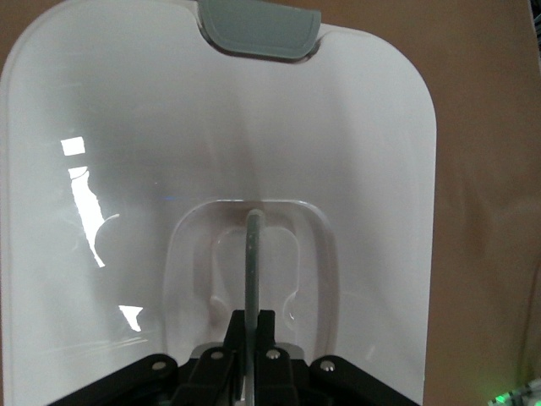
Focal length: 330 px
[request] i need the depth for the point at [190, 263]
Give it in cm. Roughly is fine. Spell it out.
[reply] nineteen centimetres
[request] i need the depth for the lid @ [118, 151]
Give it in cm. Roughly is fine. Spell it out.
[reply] eighteen centimetres
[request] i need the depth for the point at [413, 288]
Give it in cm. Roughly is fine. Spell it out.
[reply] twenty-two centimetres
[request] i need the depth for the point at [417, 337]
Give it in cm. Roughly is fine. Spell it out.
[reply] twenty-two centimetres
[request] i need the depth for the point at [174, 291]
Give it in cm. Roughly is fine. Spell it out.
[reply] nineteen centimetres
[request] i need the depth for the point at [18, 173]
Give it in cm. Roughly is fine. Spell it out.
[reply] sixteen centimetres
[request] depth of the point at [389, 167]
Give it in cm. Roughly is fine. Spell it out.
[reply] twenty-one centimetres
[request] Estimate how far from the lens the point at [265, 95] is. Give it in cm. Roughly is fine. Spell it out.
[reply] nineteen centimetres
